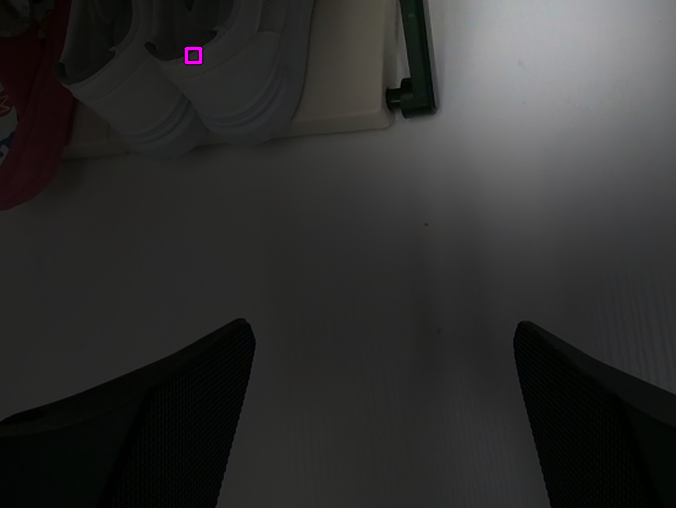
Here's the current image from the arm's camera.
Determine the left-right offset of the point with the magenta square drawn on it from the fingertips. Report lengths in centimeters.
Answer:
left by 9.9 cm
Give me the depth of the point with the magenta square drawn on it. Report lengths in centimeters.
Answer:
approx. 24.4 cm
